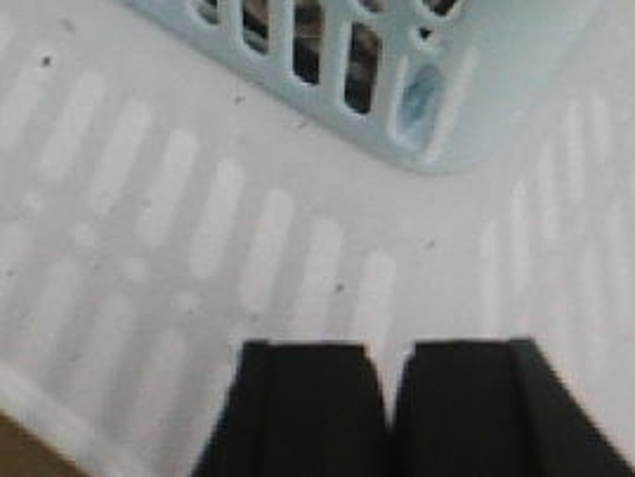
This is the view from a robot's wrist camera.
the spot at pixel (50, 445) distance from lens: 34 cm
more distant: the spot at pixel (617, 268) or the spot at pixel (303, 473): The spot at pixel (617, 268)
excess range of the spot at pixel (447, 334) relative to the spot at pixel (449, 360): 25 cm
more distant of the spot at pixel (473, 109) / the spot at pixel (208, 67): The spot at pixel (208, 67)
